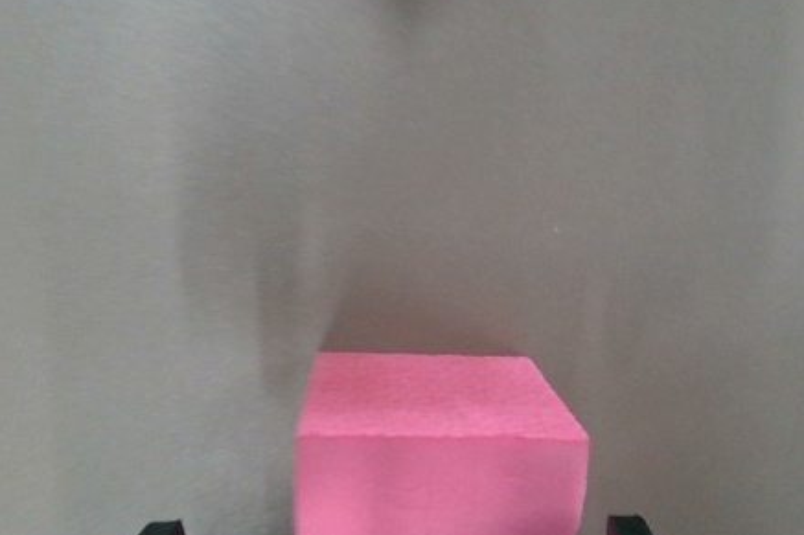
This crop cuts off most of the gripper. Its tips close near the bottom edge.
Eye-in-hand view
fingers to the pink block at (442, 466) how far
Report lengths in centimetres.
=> 3.4
